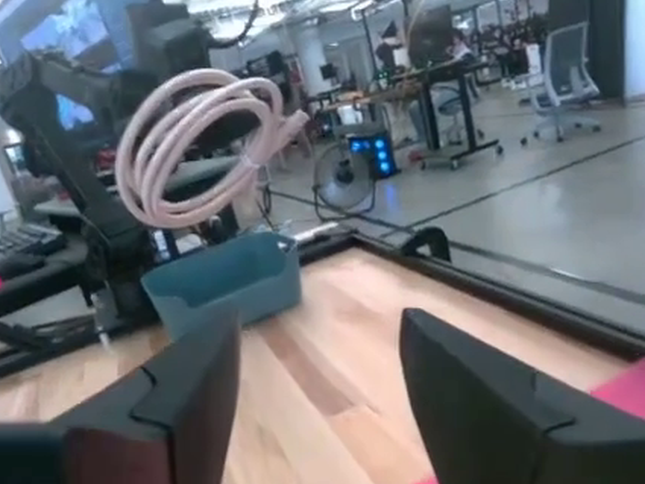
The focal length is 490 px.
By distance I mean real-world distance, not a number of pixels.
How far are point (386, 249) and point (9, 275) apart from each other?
0.72 meters

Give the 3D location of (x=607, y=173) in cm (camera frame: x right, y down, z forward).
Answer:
(212.5, -51.2, 389.2)

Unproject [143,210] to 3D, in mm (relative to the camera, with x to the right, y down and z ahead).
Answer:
(-144, -26, 383)

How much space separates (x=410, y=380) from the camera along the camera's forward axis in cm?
10.1

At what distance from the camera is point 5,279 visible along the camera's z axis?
89.6 centimetres

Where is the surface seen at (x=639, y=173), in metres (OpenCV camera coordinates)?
(2.266, -0.491, 3.750)

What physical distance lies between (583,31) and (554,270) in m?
3.74

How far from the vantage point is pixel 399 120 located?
5.29 m

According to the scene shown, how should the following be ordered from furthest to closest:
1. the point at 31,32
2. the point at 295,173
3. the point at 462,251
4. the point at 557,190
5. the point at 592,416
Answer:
the point at 295,173 > the point at 557,190 > the point at 462,251 > the point at 31,32 > the point at 592,416

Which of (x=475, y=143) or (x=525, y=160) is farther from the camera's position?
(x=475, y=143)

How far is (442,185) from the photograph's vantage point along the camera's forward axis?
15.245 feet

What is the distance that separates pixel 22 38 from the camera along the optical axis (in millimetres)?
1075

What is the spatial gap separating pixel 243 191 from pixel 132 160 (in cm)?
10.6

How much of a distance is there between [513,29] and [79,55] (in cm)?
547.2

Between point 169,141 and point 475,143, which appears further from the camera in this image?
point 475,143

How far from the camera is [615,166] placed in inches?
159.26

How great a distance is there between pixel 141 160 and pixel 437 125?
5.42m

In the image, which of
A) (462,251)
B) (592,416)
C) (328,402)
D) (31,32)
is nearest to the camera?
(592,416)

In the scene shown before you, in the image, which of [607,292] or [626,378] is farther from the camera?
[607,292]

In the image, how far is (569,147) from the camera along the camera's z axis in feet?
15.62

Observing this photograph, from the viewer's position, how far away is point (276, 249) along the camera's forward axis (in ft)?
2.35

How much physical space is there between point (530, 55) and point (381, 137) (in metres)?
1.99

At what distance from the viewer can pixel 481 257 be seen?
10.004 feet
